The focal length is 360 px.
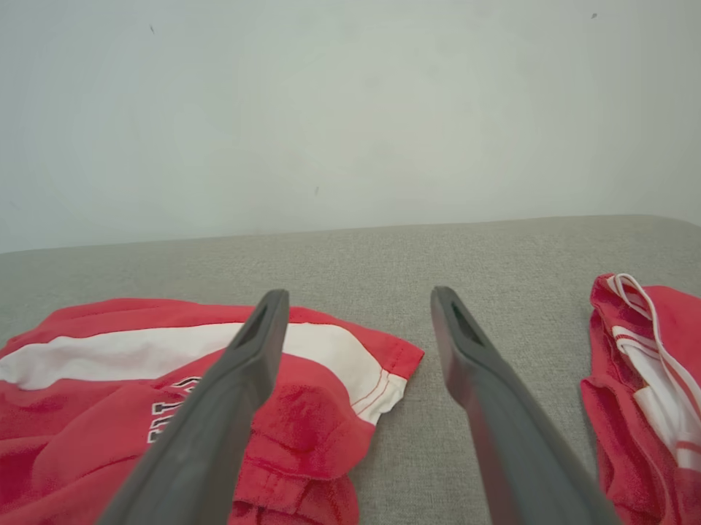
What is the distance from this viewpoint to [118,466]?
14.5 centimetres

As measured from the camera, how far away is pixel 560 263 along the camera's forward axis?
31.2 centimetres

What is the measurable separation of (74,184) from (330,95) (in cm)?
46.8

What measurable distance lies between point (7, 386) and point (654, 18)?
716 millimetres

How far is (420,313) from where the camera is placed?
0.27m

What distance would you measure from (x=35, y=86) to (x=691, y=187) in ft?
3.25

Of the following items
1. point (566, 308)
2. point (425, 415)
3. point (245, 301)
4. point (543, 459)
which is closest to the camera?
point (543, 459)

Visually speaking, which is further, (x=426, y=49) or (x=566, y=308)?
(x=426, y=49)

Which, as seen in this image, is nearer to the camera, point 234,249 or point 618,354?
point 618,354

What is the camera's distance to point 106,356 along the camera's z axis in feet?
0.73

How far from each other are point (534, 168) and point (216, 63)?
47.0 cm

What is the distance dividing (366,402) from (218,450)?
0.411 ft

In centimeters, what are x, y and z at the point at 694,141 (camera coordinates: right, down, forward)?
(48.2, -17.1, 47.2)

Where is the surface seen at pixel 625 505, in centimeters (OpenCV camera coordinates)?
(12.1, 10.7, 14.0)

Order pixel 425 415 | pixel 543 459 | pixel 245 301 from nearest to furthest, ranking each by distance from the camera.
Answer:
pixel 543 459
pixel 425 415
pixel 245 301

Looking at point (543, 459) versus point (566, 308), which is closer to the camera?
point (543, 459)

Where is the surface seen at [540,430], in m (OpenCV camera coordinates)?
(0.034, 0.030, 0.061)

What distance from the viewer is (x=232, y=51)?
505 mm

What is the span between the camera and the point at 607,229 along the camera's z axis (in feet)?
1.23

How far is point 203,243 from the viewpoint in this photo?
1.458 ft

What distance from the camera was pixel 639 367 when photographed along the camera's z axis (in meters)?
0.18

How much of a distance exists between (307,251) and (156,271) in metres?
0.16

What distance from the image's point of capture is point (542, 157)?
51.5 cm
